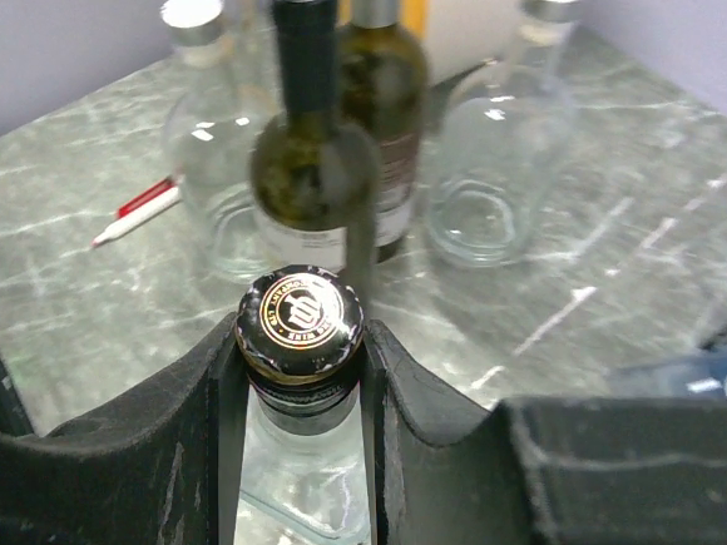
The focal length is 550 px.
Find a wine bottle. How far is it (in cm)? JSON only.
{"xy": [313, 162], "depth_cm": 26.9}
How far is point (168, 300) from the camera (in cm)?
46.8
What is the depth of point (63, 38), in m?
0.57
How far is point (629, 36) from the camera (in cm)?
60.6
